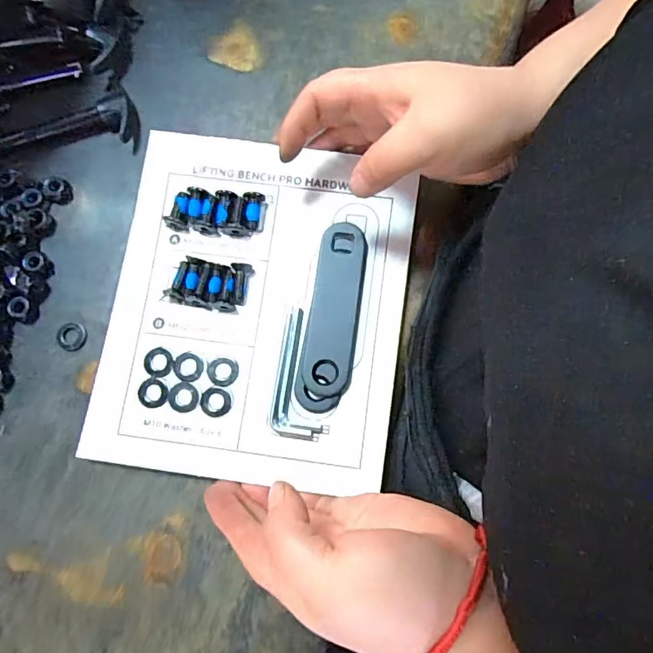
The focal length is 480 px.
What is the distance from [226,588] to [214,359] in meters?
0.141

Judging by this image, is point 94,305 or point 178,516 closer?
point 178,516

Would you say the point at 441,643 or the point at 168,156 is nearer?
the point at 441,643

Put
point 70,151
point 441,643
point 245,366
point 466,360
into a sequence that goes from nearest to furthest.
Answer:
point 441,643 < point 466,360 < point 245,366 < point 70,151

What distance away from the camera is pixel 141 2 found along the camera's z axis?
0.379 meters

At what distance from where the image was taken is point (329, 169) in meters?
0.329

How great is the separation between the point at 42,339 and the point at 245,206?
0.540ft

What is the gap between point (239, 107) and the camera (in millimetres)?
365

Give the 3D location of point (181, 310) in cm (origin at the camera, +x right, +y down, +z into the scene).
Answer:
(-9.6, -1.0, 31.9)

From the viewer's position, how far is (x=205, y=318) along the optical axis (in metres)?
0.317

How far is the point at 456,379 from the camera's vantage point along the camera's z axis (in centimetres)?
28.3

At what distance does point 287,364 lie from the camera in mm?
307

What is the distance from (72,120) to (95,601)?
32.9cm

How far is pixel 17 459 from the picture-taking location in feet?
1.026

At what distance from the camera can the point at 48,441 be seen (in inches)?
12.40

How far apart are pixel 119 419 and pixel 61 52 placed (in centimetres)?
27.3

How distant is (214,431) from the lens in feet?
0.988

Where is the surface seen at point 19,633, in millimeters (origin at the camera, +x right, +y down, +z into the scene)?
(-185, 185, 286)

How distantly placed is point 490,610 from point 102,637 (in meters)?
0.236

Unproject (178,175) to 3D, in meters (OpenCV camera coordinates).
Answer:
(-0.102, -0.104, 0.334)

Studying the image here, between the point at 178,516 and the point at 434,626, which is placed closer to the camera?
the point at 434,626

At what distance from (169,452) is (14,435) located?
0.355ft

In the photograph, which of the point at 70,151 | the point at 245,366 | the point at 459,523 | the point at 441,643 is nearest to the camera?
the point at 441,643
